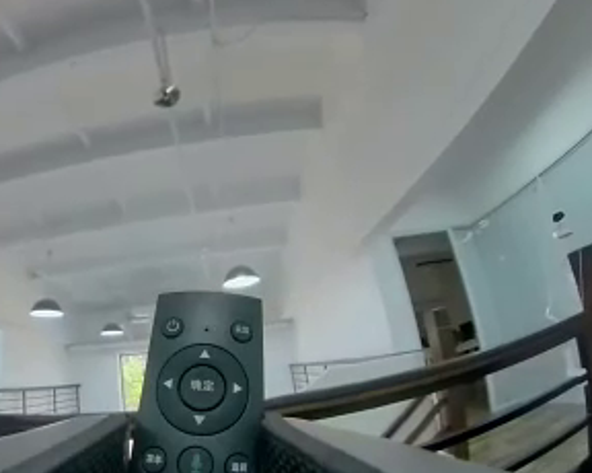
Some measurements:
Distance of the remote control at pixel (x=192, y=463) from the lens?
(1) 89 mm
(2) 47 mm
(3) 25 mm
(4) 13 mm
1

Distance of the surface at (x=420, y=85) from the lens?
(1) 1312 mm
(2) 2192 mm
2

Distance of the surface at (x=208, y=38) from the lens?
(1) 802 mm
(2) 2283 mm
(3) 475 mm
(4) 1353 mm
2

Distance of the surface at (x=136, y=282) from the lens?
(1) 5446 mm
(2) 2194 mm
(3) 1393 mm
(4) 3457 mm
1

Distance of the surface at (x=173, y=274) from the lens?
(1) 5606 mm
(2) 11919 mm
1

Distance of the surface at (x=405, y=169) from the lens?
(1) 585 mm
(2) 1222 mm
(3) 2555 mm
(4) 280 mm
3

